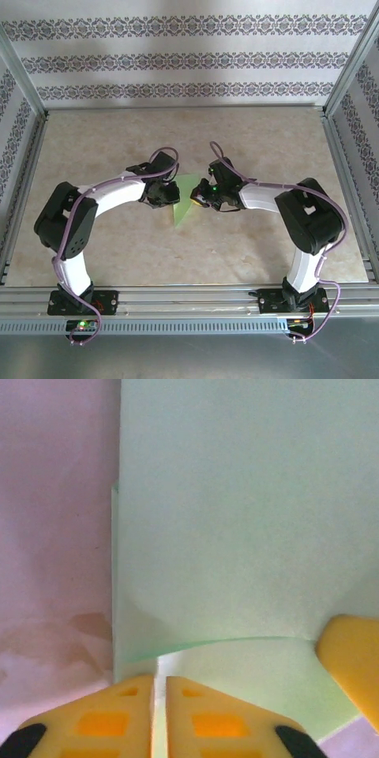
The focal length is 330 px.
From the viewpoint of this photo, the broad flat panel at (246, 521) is 10.1 cm away.
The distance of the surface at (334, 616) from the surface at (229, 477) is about 6.0 cm.
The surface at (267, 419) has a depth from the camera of 9.5 cm.
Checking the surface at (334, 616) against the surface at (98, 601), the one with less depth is the surface at (98, 601).
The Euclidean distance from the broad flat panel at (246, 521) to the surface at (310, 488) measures 2.3 cm.
